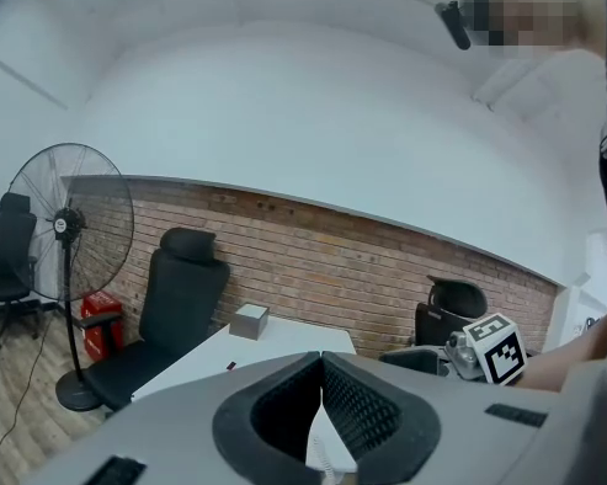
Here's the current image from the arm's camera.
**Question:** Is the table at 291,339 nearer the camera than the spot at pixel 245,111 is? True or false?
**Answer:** true

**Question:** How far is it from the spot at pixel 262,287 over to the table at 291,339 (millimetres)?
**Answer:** I get 379 millimetres.

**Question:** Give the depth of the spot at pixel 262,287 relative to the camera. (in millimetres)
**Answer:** The spot at pixel 262,287 sits about 1068 millimetres away.

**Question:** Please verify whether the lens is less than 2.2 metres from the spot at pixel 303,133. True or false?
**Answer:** true

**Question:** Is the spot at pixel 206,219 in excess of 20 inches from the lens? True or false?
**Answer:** true

